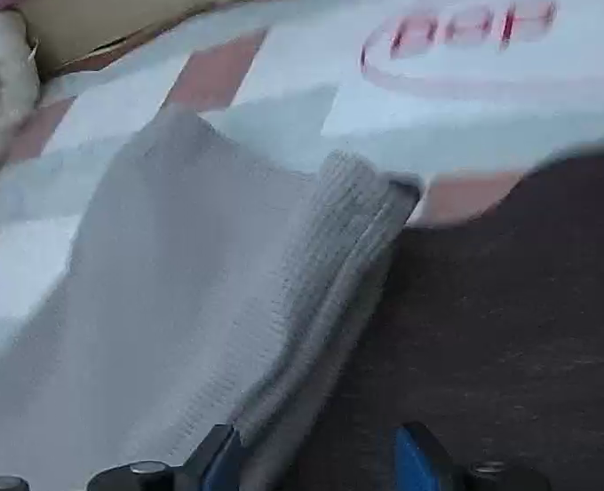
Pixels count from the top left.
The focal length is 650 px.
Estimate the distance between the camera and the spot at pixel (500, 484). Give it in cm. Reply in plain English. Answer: Estimated at 8.8 cm.
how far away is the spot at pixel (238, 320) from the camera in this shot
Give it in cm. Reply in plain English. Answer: 20.0 cm, roughly.
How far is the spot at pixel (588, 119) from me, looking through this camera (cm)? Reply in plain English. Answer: About 22.3 cm from the camera.
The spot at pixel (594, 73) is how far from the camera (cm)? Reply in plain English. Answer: Close to 23.4 cm.
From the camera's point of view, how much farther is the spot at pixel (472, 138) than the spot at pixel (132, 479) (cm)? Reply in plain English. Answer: It's 15.9 cm farther away.
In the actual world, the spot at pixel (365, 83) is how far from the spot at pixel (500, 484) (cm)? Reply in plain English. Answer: Estimated: 24.4 cm.
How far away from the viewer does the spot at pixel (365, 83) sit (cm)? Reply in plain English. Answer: Maybe 30.6 cm.
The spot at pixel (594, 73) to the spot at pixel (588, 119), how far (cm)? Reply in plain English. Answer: Somewhere around 2.5 cm.
